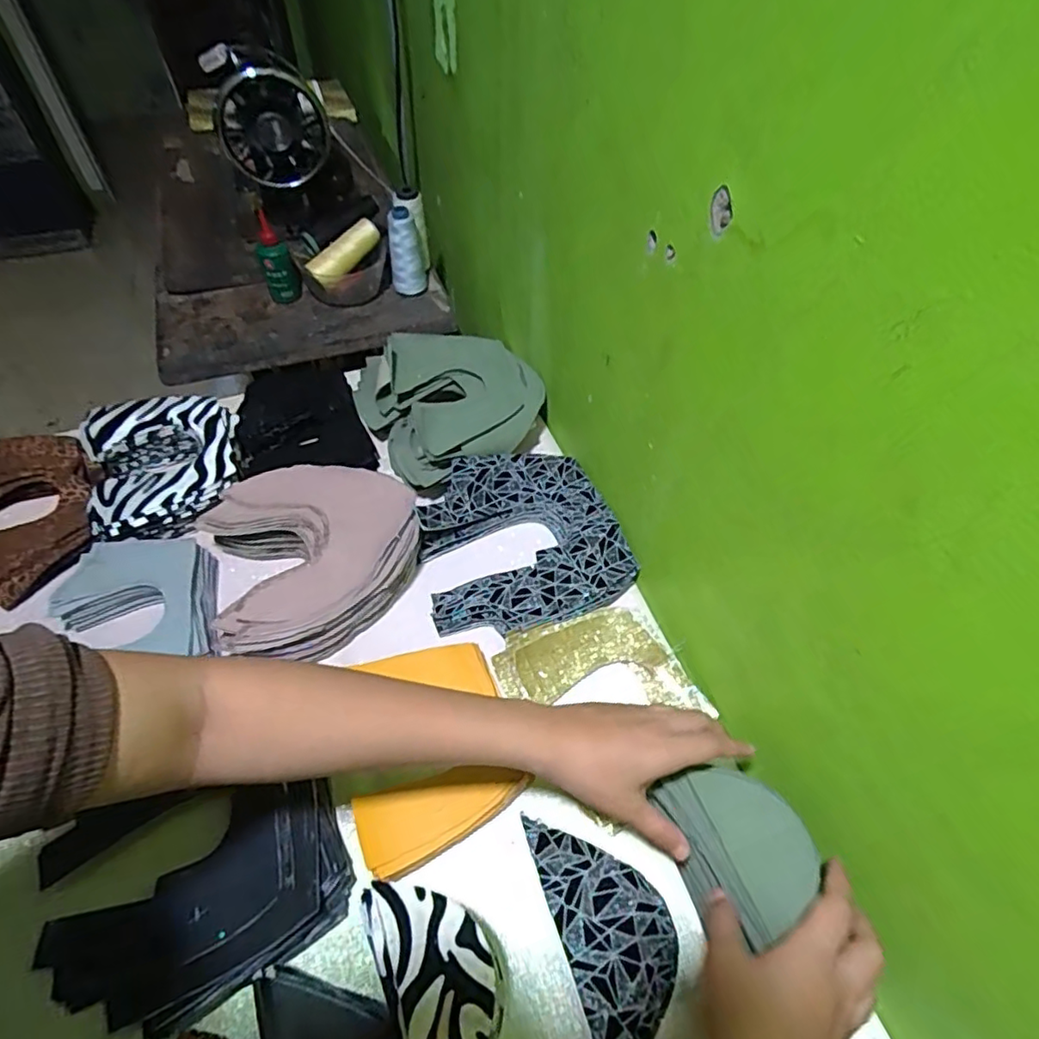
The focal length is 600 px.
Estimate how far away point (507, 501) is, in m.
0.56
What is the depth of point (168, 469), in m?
0.58
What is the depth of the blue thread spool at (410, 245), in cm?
84.2
